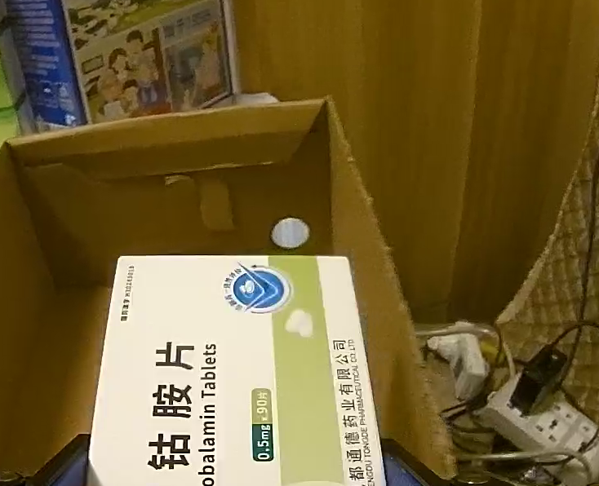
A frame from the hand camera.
distance from camera to the surface at (333,337): 14 cm
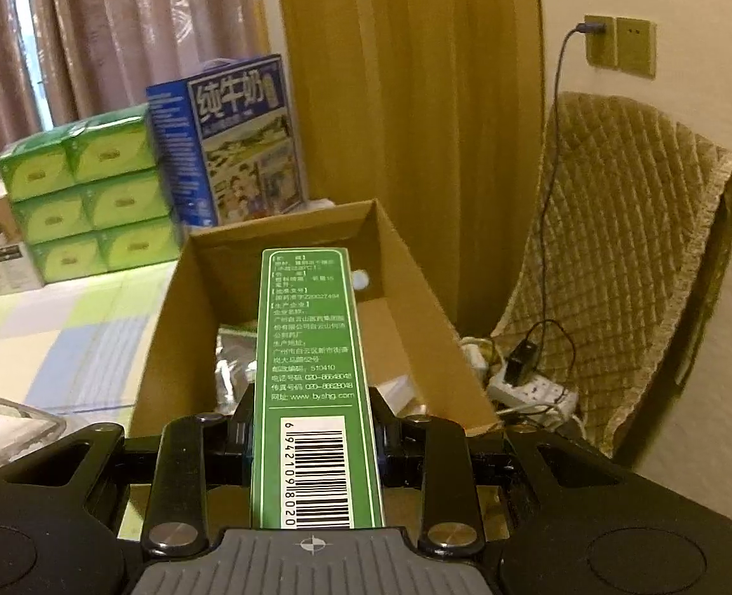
distance from camera to the surface at (158,215): 66 cm
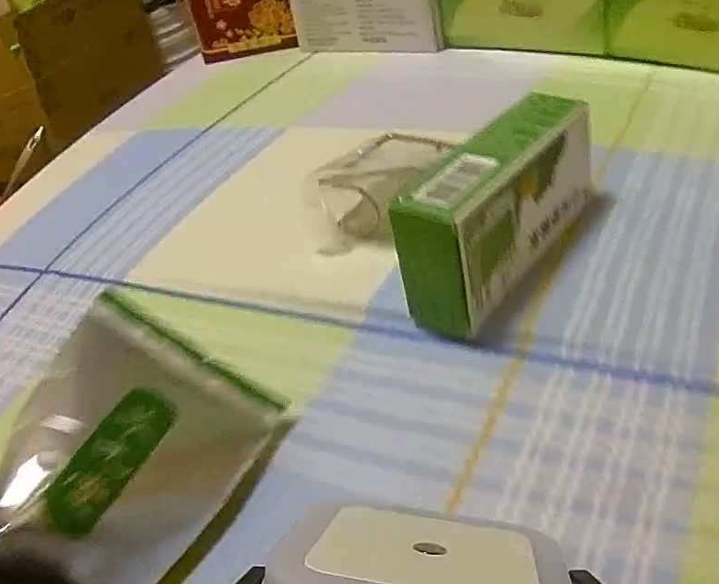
distance from camera to the surface at (59,191): 47 cm
